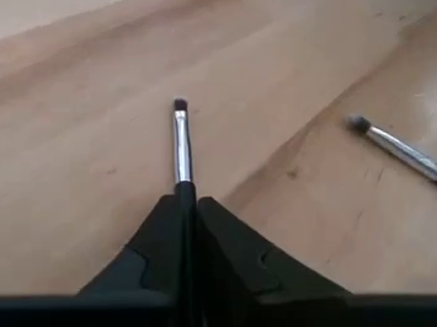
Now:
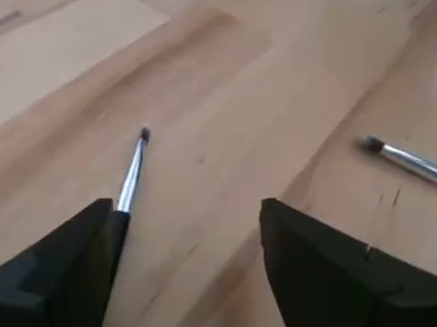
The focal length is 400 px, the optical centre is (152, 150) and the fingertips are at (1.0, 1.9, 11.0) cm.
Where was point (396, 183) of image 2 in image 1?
[380, 163]
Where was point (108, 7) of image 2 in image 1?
out of view
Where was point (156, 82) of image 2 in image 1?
[159, 34]
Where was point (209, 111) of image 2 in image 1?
[208, 67]
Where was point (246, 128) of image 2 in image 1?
[242, 89]
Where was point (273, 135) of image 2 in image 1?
[268, 100]
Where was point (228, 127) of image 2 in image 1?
[225, 84]
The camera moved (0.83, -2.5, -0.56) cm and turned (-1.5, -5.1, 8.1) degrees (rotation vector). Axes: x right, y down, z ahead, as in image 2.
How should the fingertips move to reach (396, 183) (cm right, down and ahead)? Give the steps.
Same point in image 1: (380, 163)
Lens distortion: small
Corrected for the turn = (380, 163) rotated by (1.5, 5.1, -8.1) degrees = (429, 116)
Disparity in y = 116 − 183 = -67 px
Pixels from centre = 116 − 150 = -34 px
Depth = (focal length × move down − pixels from centre × move ahead) ÷ disparity = (400 × (-2.5) − (-34) × (-0.56)) ÷ (-67) = (-1000 − 19.04) ÷ (-67) = -1019.04 ÷ (-67) = 15.2 cm
Right of the camera = (x − centre x) × depth ÷ focal length = (396 − 152) × 15.2 ÷ 400 = 9.3 cm
Down from the camera = (y − centre y) × depth ÷ focal length = (183 − 150) × 15.2 ÷ 400 = 1.3 cm
Offset = (right, down, depth) − fingertips = (9.3, 1.3, 15.2) − (1.0, 1.9, 11.0) = (8.3, -0.6, 4.2) cm
Between the fingers? no
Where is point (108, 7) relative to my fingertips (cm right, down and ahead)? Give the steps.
Same point in image 1: out of view, so can't triangulate
Estimated depth ≈ 20.0 cm
Right of the camera = (x − centre x) × depth ÷ focal length = (108 − 152) × 20.0 ÷ 400 = -2.2 cm
Down from the camera = (y − centre y) × depth ÷ focal length = (7 − 150) × 20.0 ÷ 400 = -7.2 cm
Offset = (right, down, depth) − fingertips = (-2.2, -7.2, 20.0) − (1.0, 1.9, 11.0) = (-3.2, -9.1, 9.0) cm
Between the fingers? no
